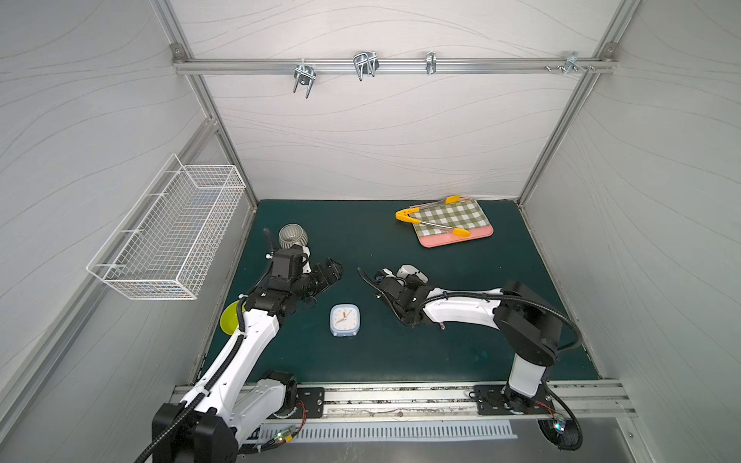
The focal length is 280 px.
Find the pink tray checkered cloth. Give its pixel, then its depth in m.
(440, 223), 1.154 m
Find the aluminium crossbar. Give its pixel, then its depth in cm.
(371, 64), 75.8 cm
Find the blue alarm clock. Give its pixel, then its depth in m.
(345, 318), 0.866 m
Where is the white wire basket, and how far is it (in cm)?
(167, 243), 69.6 cm
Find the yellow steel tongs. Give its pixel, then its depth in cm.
(402, 215), 115.6 cm
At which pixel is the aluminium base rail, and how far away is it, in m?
(582, 400), 0.772 m
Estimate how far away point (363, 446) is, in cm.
69.1
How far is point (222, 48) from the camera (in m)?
0.808
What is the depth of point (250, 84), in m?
0.885
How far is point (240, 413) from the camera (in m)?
0.502
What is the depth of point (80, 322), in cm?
50.4
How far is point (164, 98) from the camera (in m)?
0.761
